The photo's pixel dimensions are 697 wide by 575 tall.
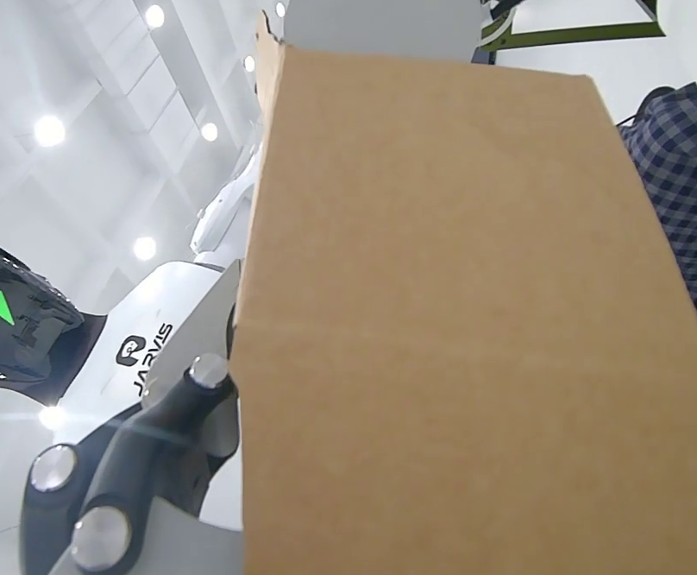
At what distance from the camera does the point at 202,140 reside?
4417mm

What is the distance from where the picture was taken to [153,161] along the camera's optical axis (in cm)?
391.4

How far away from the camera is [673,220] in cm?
56.0

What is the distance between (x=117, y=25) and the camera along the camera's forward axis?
3281 mm

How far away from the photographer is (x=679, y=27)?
1.365ft

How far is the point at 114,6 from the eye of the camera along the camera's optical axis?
10.602 feet

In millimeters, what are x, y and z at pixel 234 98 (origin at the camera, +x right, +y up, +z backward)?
(-1350, 2267, -4596)

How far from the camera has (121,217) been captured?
372.6 cm

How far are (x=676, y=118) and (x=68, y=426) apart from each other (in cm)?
72.4

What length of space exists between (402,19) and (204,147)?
4.894 m

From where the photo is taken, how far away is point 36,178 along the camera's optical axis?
9.703 ft

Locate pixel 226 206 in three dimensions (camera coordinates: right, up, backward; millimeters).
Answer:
(-165, 111, -535)

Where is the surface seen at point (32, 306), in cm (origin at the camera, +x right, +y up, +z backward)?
(-39.2, -2.5, -45.5)

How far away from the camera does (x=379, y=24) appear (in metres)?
0.116
